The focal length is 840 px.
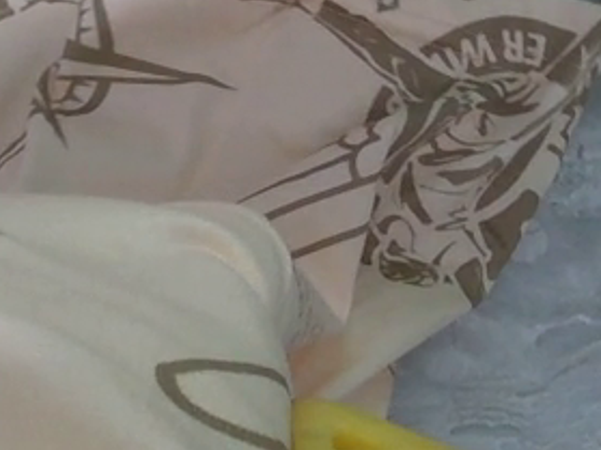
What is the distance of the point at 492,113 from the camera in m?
0.21

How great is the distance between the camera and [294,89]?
0.714 ft

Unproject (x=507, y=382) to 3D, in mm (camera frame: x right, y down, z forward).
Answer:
(53, 40, 222)

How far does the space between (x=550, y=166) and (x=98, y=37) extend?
0.399 ft

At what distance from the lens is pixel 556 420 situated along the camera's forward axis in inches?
8.65

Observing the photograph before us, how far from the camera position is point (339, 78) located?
0.708ft

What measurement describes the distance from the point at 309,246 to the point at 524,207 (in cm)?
5.5

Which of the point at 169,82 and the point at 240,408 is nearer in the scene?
the point at 240,408

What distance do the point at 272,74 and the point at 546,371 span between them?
0.10m

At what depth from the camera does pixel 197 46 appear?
0.725ft

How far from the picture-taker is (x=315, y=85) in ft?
0.71

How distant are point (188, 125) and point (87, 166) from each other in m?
0.03

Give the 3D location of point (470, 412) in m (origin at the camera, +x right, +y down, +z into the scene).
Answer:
(0.043, 0.047, 0.222)

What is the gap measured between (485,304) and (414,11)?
0.257ft

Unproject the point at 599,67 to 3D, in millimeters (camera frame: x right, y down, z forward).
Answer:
(74, -39, 207)

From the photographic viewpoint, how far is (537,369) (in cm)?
22.1

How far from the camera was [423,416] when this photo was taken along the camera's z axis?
0.731 feet

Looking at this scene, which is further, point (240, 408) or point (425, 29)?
point (425, 29)

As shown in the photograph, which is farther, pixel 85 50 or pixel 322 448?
pixel 85 50

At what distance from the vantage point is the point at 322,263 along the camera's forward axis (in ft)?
0.67

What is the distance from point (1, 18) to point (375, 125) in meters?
0.12
